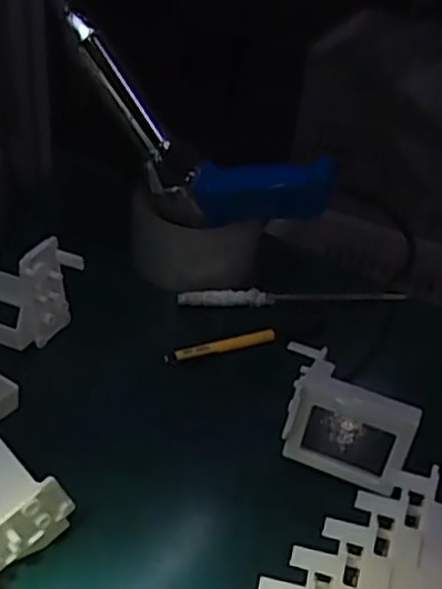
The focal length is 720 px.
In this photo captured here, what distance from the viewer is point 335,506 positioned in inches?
17.75

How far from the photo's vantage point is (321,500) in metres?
0.460

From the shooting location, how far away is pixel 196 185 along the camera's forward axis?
1.903ft

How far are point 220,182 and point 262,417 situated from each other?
18.7cm

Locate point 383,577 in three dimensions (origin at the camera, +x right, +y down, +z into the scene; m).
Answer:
(0.079, 0.137, 0.348)

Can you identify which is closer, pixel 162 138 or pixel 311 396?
pixel 311 396

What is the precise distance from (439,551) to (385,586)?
0.036 m

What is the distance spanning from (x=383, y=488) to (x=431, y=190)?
1.195 meters

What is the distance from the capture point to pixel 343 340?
1.867 feet

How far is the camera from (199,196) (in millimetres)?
580

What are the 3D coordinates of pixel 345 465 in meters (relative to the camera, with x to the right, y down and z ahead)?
(0.080, 0.109, 0.462)

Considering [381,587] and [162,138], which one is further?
[162,138]

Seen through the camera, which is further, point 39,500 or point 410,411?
point 410,411

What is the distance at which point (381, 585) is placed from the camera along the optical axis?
1.128 feet

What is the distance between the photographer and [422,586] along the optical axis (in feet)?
1.125

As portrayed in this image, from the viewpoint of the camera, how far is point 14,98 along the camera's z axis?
2.188 ft

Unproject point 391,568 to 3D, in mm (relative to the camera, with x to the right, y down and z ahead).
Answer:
(83, 134, 351)

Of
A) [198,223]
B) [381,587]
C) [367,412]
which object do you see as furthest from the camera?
[198,223]

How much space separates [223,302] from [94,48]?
21.4 cm

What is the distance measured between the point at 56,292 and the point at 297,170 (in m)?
0.199

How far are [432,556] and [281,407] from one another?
16.2cm

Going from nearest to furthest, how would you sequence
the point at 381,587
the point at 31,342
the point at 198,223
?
1. the point at 381,587
2. the point at 31,342
3. the point at 198,223

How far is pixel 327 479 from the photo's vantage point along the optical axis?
18.10 inches
